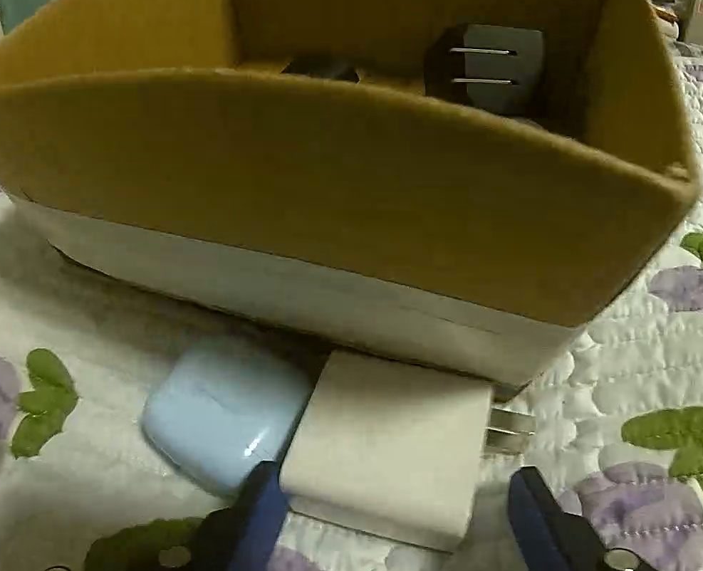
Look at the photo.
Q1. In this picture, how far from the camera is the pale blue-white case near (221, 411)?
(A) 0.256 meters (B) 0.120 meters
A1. B

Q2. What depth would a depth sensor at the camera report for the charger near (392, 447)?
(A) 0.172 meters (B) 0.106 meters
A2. B

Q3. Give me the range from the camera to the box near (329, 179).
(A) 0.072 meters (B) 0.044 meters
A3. A

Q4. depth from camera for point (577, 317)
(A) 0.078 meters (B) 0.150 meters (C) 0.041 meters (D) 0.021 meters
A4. A

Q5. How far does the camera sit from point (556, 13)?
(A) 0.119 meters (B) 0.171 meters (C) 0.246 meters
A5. B

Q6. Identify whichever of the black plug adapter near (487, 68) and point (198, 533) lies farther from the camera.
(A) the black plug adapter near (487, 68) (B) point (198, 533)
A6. A

